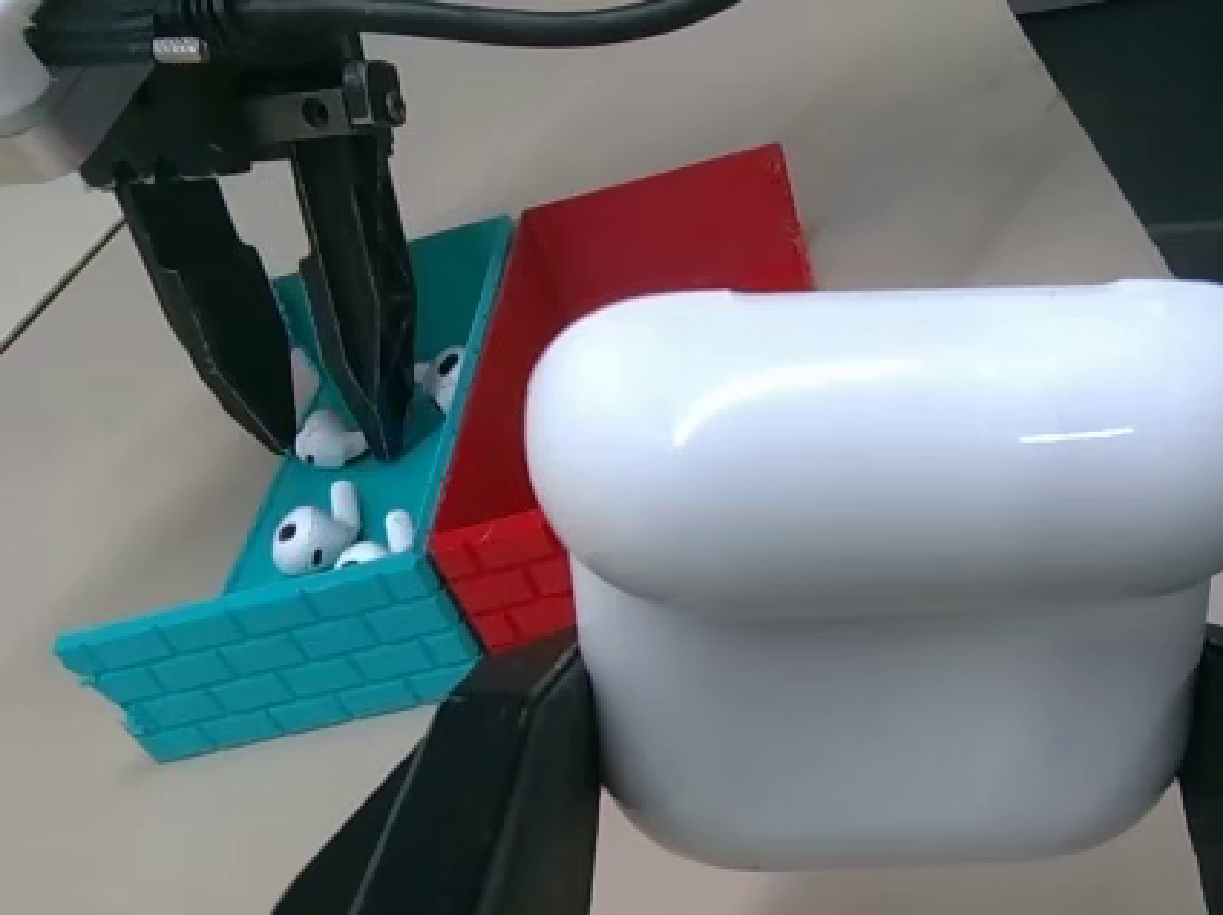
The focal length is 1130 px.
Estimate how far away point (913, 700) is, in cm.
8.6
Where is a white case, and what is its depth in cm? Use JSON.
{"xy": [899, 542], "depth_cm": 7.2}
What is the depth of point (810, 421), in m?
0.07
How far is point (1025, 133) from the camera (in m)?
0.34
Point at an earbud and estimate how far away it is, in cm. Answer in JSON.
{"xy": [309, 539], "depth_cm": 24.3}
